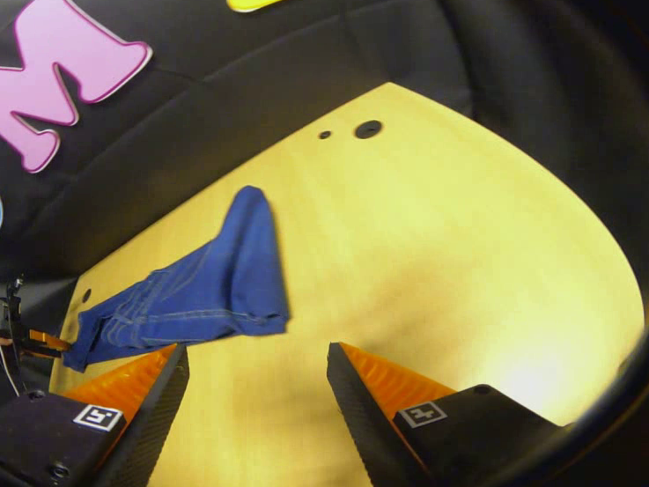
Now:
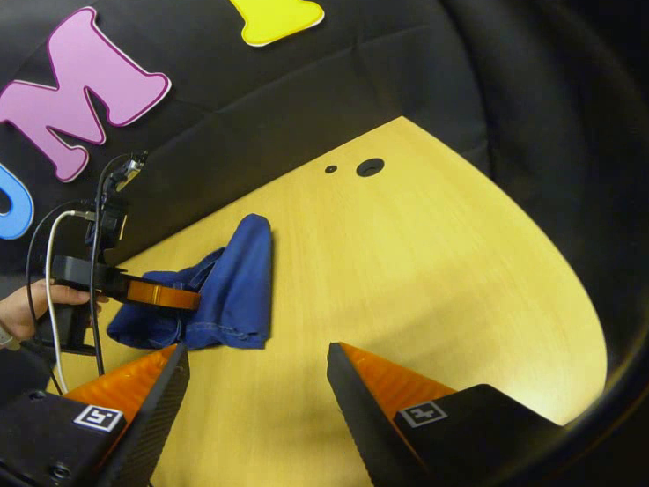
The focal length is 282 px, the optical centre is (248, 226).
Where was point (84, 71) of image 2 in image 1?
[54, 46]
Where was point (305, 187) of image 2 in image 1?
[300, 154]
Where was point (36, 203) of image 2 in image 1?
[4, 202]
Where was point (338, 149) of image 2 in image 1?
[329, 115]
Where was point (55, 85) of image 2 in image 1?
[20, 65]
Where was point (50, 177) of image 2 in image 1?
[17, 169]
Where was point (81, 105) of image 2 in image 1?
[50, 83]
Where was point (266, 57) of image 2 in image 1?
[253, 23]
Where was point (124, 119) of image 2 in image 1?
[99, 94]
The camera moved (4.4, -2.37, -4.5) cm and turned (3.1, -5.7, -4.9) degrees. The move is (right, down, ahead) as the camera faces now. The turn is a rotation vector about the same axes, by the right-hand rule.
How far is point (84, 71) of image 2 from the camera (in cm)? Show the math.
Same point in image 1: (54, 46)
Lens distortion: too large to triangulate
Depth by eye ≈ 39.1 cm
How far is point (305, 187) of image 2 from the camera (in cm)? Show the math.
Same point in image 1: (300, 154)
Lens distortion: too large to triangulate
Depth by eye ≈ 54.5 cm
